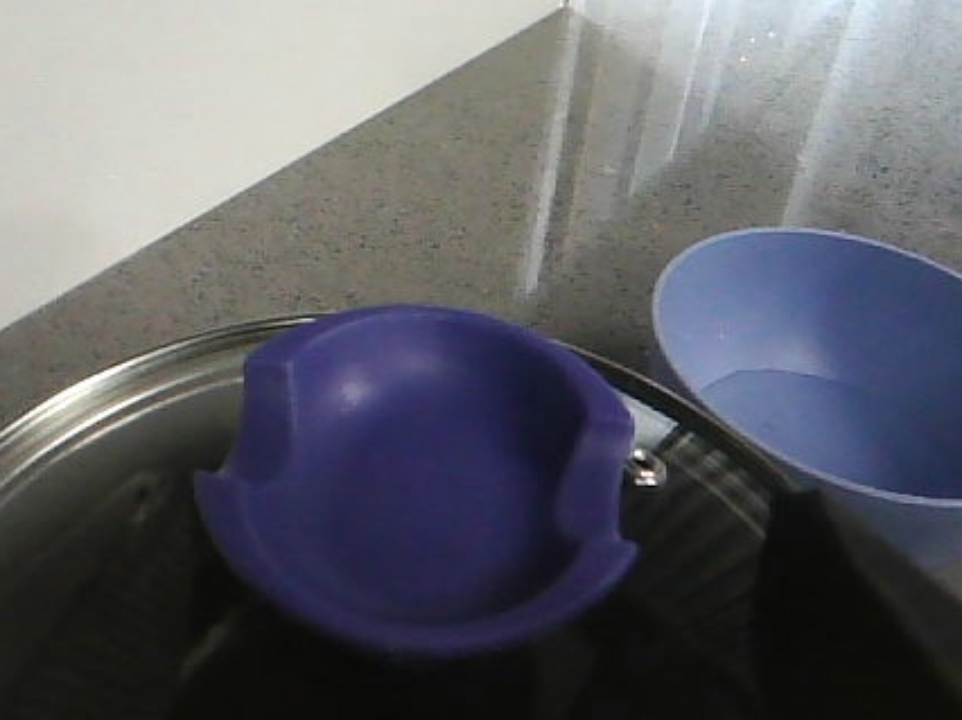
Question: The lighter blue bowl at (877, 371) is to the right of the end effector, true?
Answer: yep

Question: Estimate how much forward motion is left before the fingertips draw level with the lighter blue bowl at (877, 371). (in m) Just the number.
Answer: 0.309

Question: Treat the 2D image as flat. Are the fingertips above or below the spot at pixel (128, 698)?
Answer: above

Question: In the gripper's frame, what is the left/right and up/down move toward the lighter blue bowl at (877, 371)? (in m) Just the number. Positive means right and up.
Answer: [0.165, -0.137]

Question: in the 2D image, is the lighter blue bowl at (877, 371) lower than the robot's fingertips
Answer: nope

